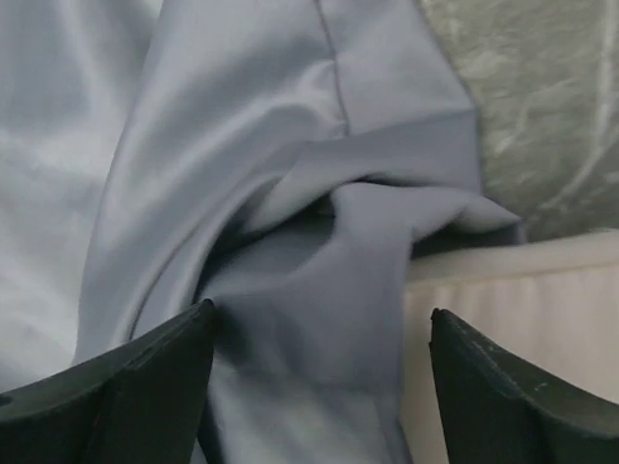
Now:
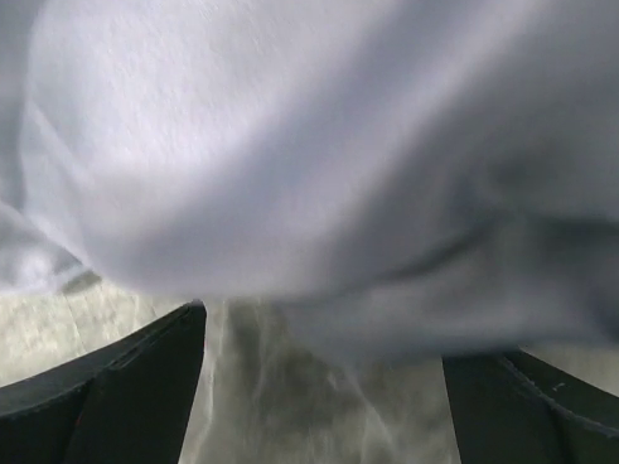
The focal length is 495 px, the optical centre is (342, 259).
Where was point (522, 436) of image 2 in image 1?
on the gripper
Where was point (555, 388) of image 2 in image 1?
on the gripper
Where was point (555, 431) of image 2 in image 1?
on the gripper
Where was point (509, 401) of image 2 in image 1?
on the gripper
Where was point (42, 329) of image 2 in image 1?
out of view
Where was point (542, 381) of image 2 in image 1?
on the gripper
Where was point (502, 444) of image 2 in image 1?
on the gripper
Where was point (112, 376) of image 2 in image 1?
on the gripper
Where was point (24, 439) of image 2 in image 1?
on the gripper
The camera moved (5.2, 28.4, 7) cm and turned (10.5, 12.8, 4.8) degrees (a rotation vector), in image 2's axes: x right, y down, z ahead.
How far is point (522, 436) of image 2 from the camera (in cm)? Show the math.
In image 1: it moves with the camera, so can't triangulate
Depth by eye ≈ 8.5 cm
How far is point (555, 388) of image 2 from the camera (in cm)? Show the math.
In image 1: it moves with the camera, so can't triangulate
Depth by eye ≈ 8.8 cm
